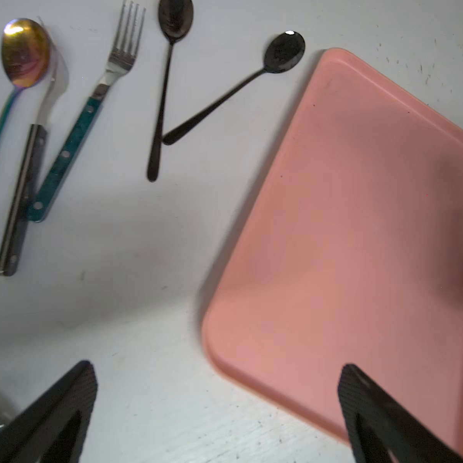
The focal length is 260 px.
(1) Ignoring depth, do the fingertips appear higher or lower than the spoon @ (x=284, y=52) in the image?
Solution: lower
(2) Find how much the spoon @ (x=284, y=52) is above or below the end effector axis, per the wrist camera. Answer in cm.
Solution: 12.1 cm up
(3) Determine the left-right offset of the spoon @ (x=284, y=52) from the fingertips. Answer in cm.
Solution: 7.5 cm to the right
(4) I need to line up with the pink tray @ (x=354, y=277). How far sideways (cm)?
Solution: 13.4 cm to the right
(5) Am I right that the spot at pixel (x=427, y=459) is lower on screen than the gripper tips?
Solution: yes
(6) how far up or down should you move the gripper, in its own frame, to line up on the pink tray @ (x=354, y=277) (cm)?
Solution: 7.2 cm down
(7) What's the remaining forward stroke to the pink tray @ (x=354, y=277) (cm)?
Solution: 14.8 cm
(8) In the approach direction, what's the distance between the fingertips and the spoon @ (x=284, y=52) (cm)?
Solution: 29.4 cm
